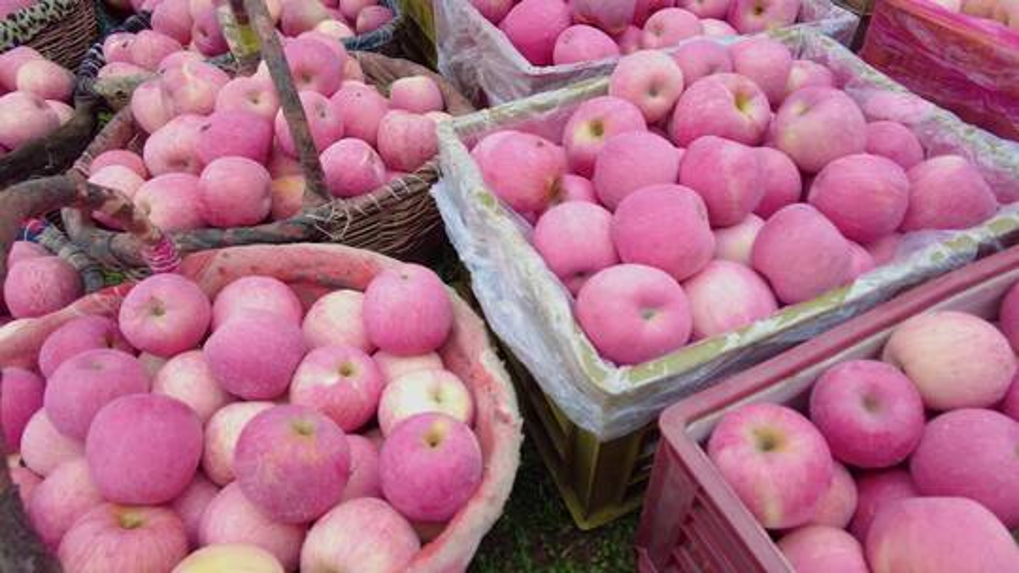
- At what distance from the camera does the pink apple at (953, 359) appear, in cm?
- 69.5 cm
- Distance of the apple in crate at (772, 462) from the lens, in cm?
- 64.5 cm
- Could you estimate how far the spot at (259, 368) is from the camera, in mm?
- 747 mm
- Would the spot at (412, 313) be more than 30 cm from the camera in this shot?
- Yep
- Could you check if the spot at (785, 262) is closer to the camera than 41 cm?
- Nope
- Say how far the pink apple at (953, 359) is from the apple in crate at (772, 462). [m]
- 0.153 m
